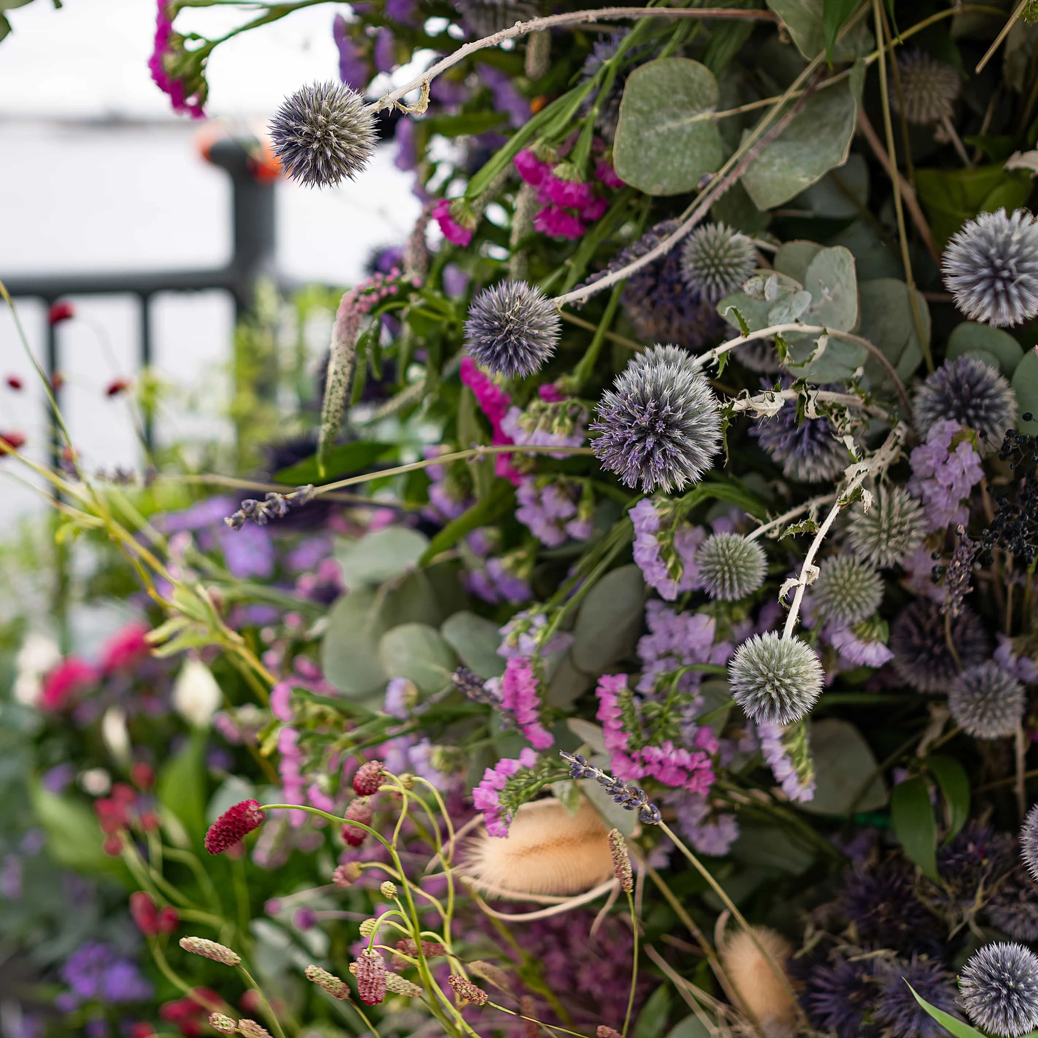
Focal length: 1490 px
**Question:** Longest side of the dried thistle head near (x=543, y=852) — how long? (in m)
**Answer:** The estimated length of the dried thistle head near (x=543, y=852) is 0.054 m.

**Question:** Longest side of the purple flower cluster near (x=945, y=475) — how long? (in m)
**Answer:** The estimated length of the purple flower cluster near (x=945, y=475) is 0.036 m.

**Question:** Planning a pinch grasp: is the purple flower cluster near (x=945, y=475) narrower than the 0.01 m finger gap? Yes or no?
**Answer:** No.

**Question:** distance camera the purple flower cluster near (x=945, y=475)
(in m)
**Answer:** In camera coordinates, the purple flower cluster near (x=945, y=475) has a depth of 0.499 m.

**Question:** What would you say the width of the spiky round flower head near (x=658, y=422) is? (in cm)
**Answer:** The spiky round flower head near (x=658, y=422) is roughly 4.4 cm across.

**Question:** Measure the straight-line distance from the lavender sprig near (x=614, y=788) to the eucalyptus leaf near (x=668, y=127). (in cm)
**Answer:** The straight-line distance between the lavender sprig near (x=614, y=788) and the eucalyptus leaf near (x=668, y=127) is 22.8 cm.

